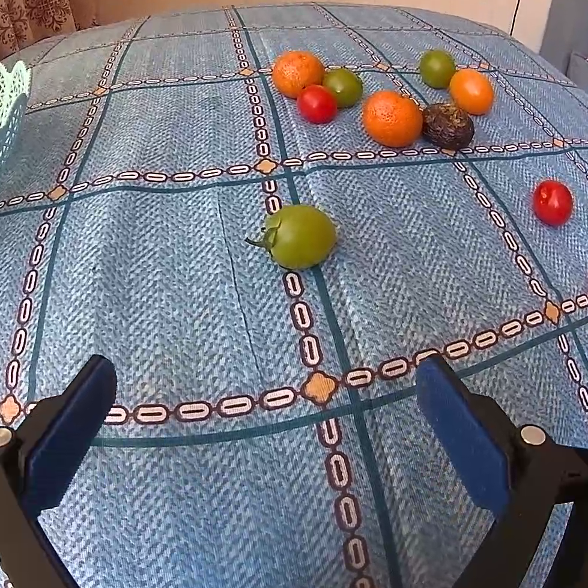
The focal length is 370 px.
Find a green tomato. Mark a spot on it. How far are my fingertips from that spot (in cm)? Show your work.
Where the fingertips would meet: pixel (262, 351), depth ≈ 13.1 cm
Green tomato: pixel (301, 237), depth ≈ 15.0 cm
Forward = object depth − fingertip depth = 15.0 − 13.1 = 1.9 cm
Right of the fingertips ≈ 1.6 cm
Down from the fingertips ≈ -4.2 cm
Total distance = √(forward² + right² + down²) = √(1.9² + 1.6² + (-4.2)²) = 4.9 cm
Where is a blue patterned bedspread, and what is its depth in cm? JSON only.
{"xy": [172, 318], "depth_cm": 15.0}
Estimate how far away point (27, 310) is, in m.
0.147
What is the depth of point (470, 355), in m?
0.135
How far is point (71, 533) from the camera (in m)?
0.090
